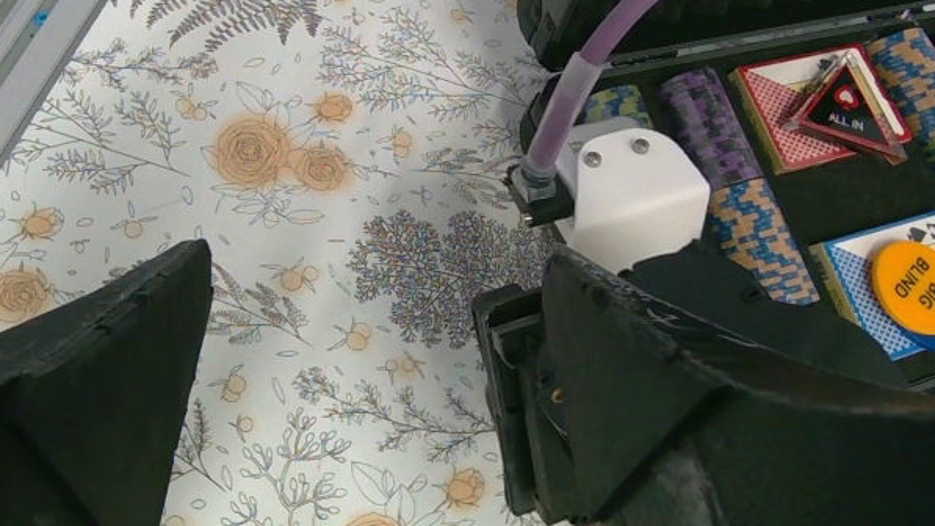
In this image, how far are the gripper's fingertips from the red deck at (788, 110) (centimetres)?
33.5 centimetres

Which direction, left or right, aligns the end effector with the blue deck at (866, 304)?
right

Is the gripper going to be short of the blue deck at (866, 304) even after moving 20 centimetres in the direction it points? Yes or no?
no

